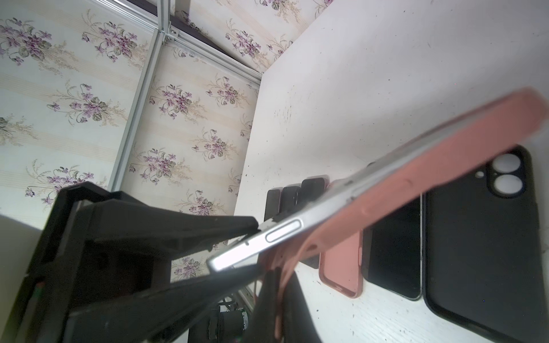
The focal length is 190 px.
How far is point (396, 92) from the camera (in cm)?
27.7
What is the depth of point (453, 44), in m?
0.228
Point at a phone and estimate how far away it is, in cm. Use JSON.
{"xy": [391, 242], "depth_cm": 23.0}
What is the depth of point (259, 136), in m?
0.691
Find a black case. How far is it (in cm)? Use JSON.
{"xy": [483, 274], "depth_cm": 16.4}
